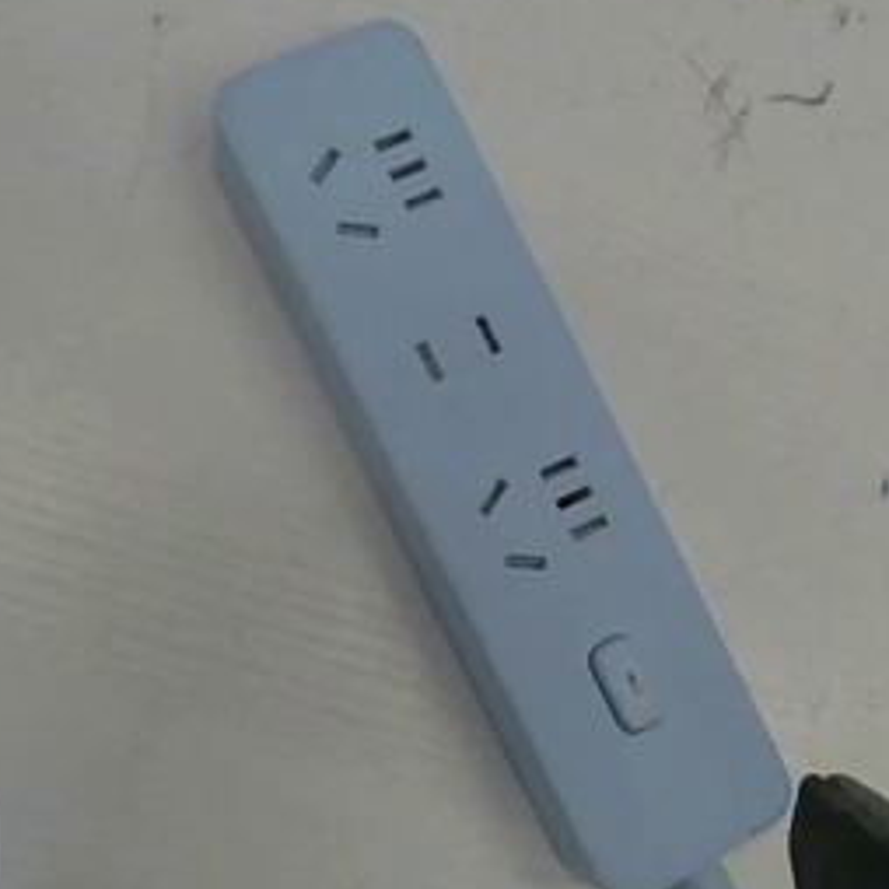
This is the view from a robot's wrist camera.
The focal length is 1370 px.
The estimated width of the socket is 5 centimeters.
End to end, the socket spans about 17 centimeters.
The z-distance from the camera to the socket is 26 centimeters.
